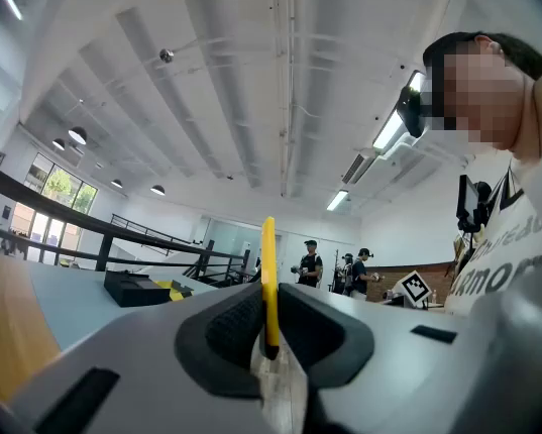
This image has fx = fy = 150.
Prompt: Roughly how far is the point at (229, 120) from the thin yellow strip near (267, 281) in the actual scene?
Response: 347 cm

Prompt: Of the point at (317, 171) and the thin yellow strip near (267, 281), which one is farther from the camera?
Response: the point at (317, 171)

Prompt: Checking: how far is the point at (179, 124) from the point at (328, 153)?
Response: 362 cm

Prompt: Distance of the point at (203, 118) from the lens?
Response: 303 cm

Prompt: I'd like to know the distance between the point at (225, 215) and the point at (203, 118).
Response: 329 cm

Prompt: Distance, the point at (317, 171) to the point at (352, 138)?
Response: 136 cm

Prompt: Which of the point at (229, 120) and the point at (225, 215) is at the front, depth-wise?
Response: the point at (229, 120)

